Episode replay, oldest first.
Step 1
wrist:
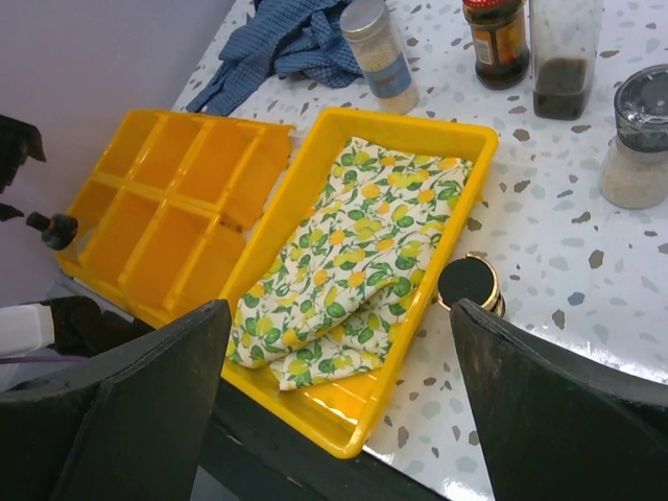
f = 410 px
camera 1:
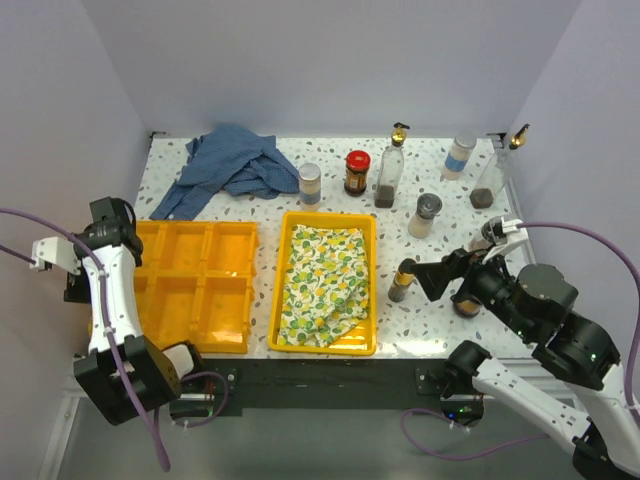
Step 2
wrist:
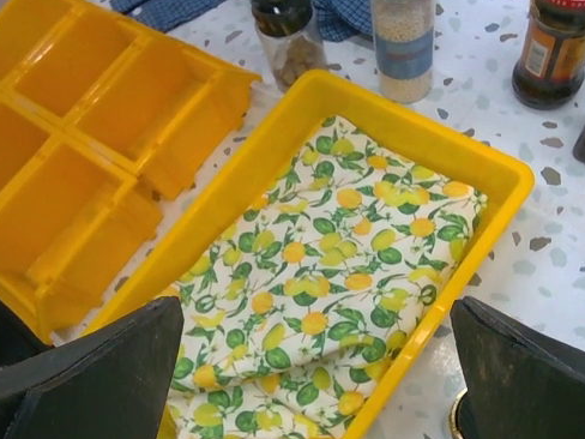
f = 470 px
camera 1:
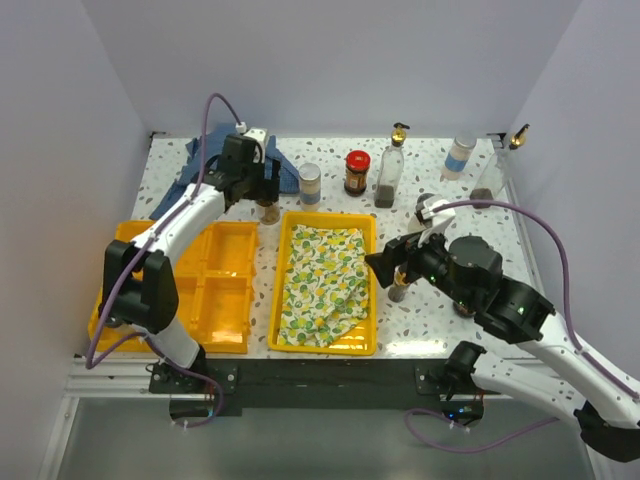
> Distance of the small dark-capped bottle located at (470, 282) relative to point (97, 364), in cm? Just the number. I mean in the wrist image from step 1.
23.5
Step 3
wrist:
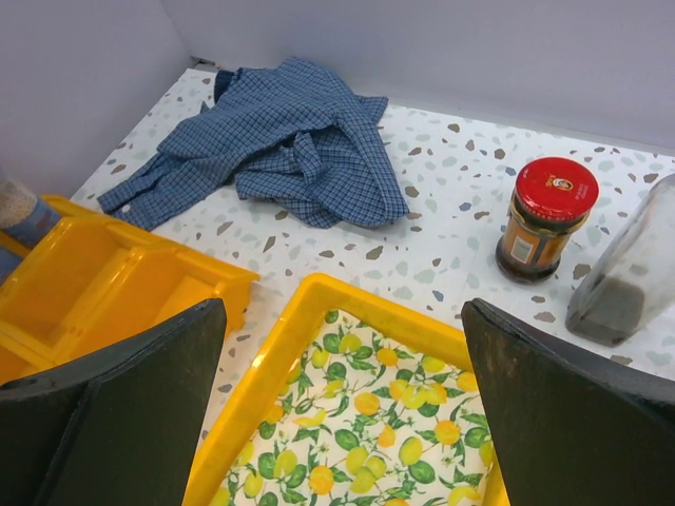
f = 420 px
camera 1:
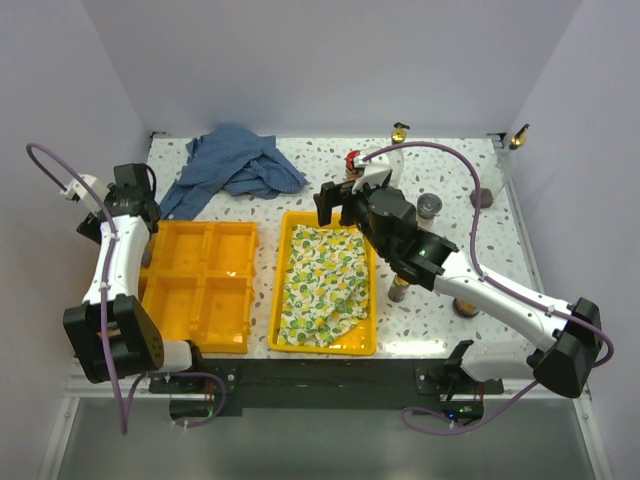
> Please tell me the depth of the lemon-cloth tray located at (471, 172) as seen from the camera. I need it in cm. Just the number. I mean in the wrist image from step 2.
41.8
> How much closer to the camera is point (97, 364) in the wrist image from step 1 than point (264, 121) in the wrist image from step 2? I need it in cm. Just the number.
38.3
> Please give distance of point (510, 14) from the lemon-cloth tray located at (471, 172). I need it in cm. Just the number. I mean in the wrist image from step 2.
23.3
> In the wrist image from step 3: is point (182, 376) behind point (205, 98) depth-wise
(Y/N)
N
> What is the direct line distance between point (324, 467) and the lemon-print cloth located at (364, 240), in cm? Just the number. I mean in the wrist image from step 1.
25.2
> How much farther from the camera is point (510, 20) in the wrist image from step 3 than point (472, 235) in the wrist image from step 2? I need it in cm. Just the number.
7.7
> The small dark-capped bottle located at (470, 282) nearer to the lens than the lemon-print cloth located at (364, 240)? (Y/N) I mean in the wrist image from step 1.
Y
